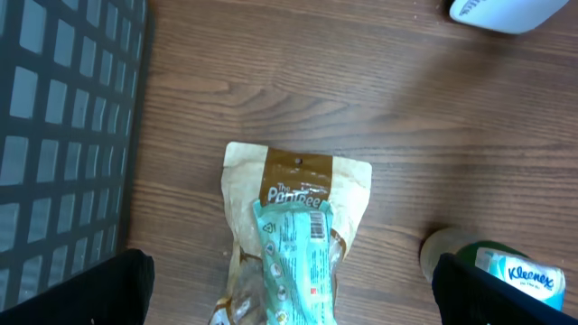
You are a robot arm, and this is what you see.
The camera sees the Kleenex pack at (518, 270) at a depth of 0.20 m.
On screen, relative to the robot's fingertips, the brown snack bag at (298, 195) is higher.
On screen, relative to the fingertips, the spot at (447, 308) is lower.
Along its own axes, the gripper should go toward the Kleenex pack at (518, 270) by 0.16 m to the right and 0.08 m down.
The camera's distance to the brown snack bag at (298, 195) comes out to 0.29 m.
